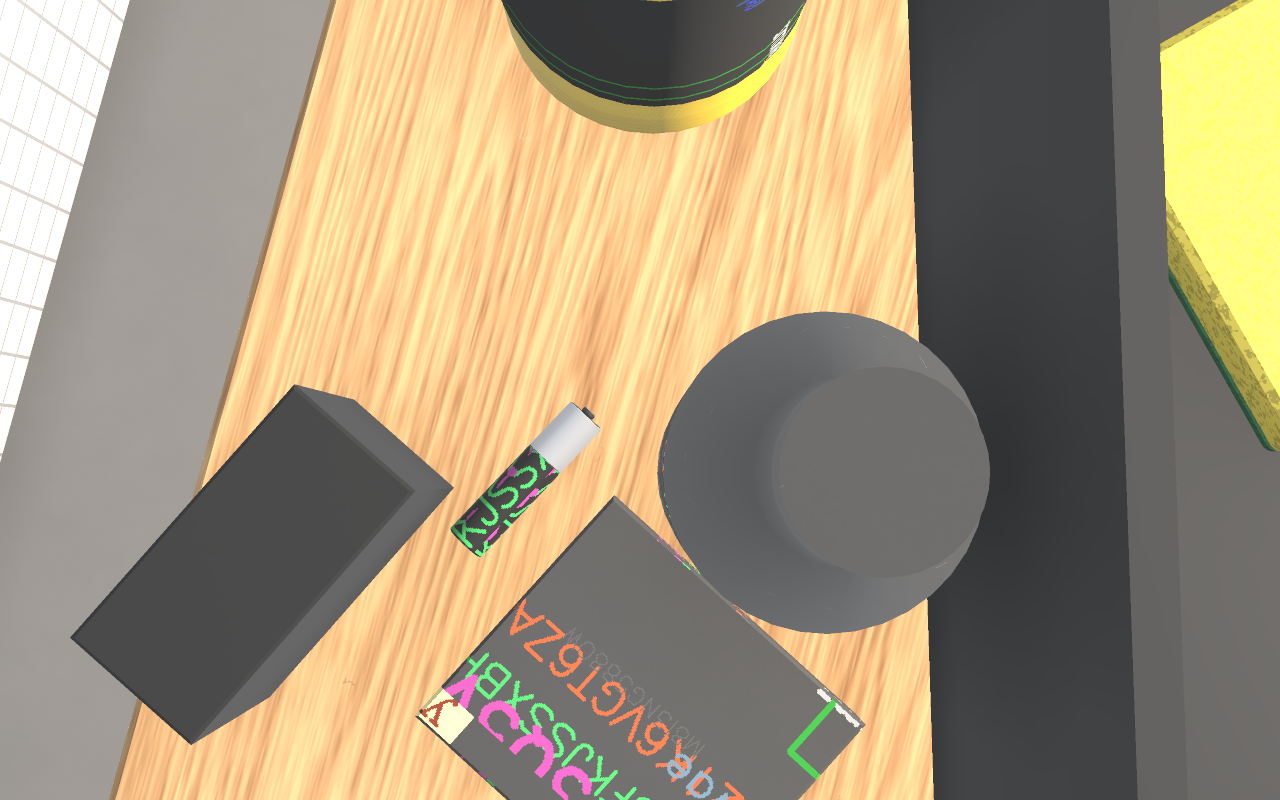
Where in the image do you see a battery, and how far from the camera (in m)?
(525, 479), 0.520 m

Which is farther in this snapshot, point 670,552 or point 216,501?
point 670,552

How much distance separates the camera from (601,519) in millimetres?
505

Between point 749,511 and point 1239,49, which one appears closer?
point 749,511

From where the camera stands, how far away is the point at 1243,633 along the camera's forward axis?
0.527 metres

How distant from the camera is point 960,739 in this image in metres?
0.481

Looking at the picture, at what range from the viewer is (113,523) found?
1.360 metres

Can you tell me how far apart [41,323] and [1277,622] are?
100.6 centimetres

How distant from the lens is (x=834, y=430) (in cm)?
30.0

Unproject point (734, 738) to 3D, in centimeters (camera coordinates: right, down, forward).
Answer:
(2.3, 8.1, 50.3)

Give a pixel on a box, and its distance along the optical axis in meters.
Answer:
(262, 562), 0.435 meters

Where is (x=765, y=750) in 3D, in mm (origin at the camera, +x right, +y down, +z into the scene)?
(30, 83, 503)

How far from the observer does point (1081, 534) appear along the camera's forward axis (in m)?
0.343

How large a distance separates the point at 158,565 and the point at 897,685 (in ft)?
0.631

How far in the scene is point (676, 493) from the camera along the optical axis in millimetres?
388

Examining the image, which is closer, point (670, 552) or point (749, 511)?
point (749, 511)

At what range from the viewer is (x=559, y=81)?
0.503 m

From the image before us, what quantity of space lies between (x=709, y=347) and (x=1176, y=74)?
0.131 metres

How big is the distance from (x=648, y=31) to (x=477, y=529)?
156 millimetres
